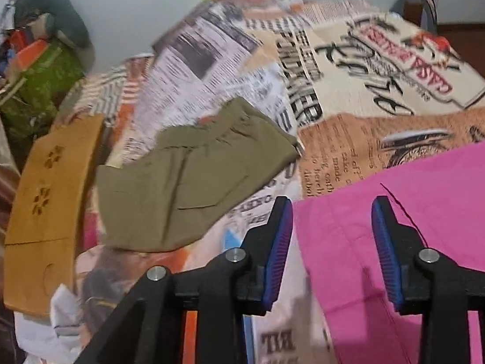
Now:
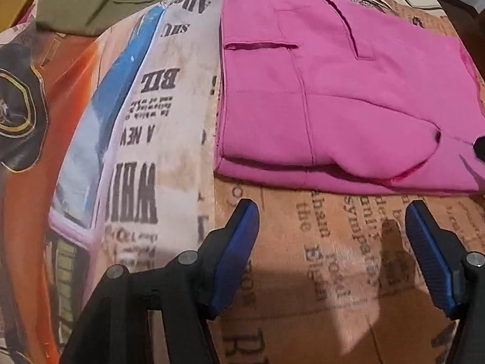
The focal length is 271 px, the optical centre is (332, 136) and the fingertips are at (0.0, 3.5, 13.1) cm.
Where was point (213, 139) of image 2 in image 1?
out of view
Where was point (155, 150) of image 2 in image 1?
out of view
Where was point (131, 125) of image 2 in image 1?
out of view
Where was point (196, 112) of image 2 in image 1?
out of view
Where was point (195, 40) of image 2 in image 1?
[292, 295]
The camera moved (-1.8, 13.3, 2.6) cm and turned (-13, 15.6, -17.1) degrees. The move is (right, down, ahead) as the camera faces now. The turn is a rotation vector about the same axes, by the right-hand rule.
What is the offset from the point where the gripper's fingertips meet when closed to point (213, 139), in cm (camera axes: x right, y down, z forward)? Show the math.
Same point in image 1: out of view, so can't triangulate
Depth by eye ≈ 13.2 cm
Right of the camera ≈ -6.3 cm
Down from the camera ≈ 0.2 cm
Offset = (right, down, depth) - fingertips = (-6.3, 0.2, 13.2) - (0.0, 3.5, 13.1) = (-6.3, -3.3, 0.1) cm
Between the fingers? no
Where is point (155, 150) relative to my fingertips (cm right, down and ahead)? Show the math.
Same point in image 1: out of view, so can't triangulate
Depth by eye ≈ 12.0 cm
Right of the camera ≈ -9.3 cm
Down from the camera ≈ 0.7 cm
Offset = (right, down, depth) - fingertips = (-9.3, 0.7, 12.0) - (0.0, 3.5, 13.1) = (-9.3, -2.8, -1.1) cm
Between the fingers? no
